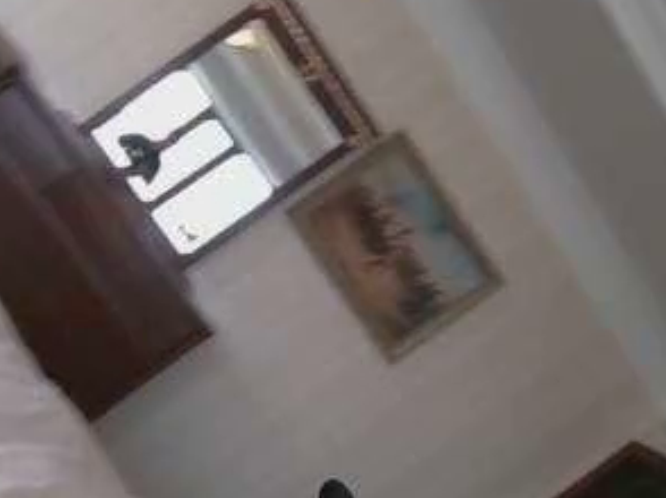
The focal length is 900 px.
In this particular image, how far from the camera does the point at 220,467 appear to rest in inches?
146.71

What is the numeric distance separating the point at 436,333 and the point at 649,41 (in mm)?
1493

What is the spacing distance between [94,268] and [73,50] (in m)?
0.956

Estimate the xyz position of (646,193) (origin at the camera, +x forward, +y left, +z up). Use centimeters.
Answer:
(344.3, -117.5, 20.0)

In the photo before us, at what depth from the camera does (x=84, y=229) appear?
10.241 ft

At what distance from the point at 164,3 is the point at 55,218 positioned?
1.038m

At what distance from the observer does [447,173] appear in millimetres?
3846

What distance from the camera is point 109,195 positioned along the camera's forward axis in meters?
3.136

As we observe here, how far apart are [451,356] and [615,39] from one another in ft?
4.903

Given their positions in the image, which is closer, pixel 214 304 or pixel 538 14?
pixel 538 14

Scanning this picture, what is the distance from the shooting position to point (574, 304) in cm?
397.9

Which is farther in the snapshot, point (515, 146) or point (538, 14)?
point (515, 146)

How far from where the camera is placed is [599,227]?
392.8 centimetres

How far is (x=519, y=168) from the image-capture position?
12.789 ft

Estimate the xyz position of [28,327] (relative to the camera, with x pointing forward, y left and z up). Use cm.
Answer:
(308.3, 107.0, -27.6)

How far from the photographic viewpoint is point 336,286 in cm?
377.7

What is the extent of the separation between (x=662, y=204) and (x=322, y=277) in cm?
134.7

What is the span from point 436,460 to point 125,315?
5.141ft

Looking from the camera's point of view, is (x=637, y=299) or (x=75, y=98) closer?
(x=75, y=98)

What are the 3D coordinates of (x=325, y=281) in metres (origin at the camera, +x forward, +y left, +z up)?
(3.776, 0.035, -0.145)

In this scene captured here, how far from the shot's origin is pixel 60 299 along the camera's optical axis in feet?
10.197
